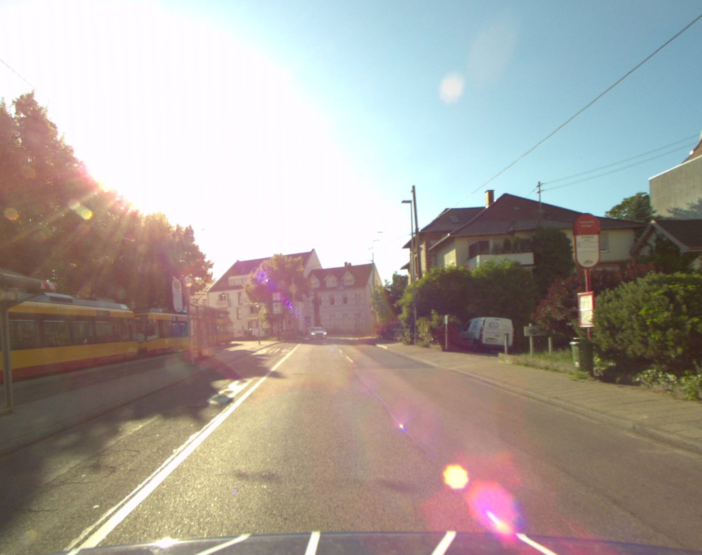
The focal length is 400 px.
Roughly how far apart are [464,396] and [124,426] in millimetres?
6967

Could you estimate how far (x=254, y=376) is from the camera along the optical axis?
13005 millimetres

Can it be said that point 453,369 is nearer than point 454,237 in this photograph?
Yes

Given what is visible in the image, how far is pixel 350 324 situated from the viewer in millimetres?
73622

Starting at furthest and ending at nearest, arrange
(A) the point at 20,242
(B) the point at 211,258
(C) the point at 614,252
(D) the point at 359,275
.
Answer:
(D) the point at 359,275, (B) the point at 211,258, (C) the point at 614,252, (A) the point at 20,242

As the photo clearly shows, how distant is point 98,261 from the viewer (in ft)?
101

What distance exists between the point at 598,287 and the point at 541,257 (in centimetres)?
1687

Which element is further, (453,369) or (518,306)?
(518,306)

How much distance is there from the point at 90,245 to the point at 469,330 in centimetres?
2207

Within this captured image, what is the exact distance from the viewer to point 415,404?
7934 mm

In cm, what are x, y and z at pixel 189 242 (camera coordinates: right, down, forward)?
(-1597, -334, 3872)

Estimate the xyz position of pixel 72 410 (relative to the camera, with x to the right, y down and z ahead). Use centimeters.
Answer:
(-589, 279, 767)

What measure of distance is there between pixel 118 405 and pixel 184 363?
38.4 ft

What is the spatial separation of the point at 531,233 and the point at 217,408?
26.9 m

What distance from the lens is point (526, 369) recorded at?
11.9m

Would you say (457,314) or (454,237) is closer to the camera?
(457,314)

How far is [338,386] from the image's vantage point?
34.1 feet

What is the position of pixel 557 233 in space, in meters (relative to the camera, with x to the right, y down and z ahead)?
(12.84, -2.60, 27.04)

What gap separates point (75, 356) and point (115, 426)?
38.5 feet

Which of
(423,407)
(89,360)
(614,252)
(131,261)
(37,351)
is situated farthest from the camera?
(614,252)

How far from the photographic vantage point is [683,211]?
1602 inches

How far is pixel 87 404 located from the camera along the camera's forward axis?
8222 millimetres

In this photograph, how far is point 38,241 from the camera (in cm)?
2143
